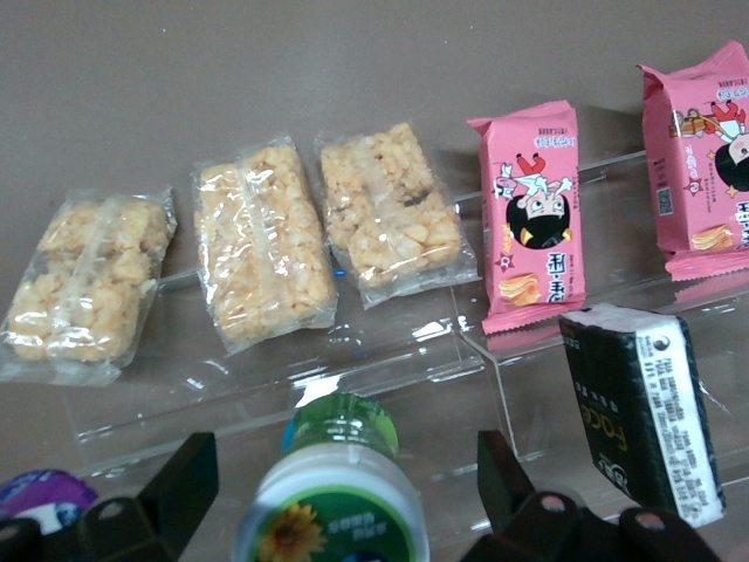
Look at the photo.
Give me the fingertip distance to the green gum near (332, 499). (Unit: cm) Roughly is fine. Use a full sentence. -> Measured at the fingertips, my distance to the green gum near (332, 499) is 3 cm.
